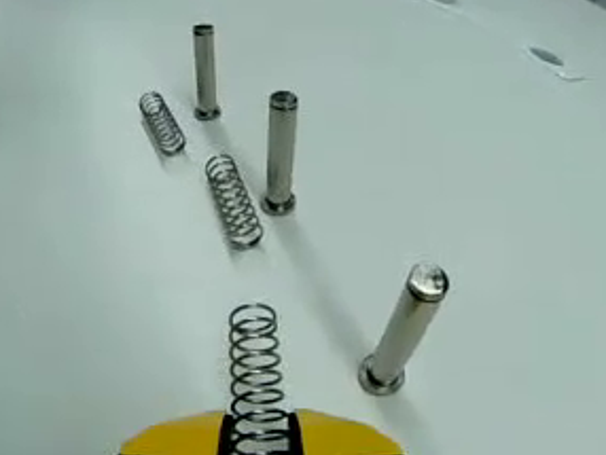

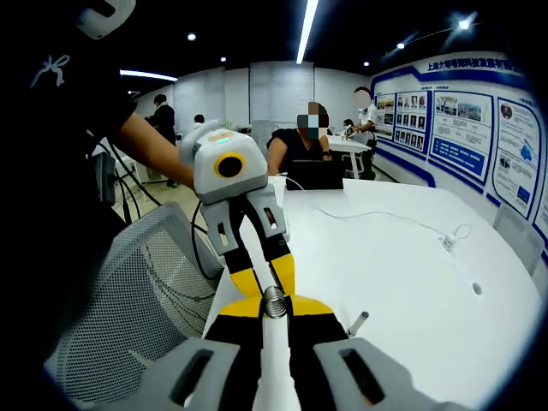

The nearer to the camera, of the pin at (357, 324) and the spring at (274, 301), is the spring.
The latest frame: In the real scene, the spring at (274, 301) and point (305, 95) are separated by 485.2 cm, point to point.
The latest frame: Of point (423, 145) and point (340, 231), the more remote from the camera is point (423, 145).
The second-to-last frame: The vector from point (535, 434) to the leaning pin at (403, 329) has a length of 7.9 cm.
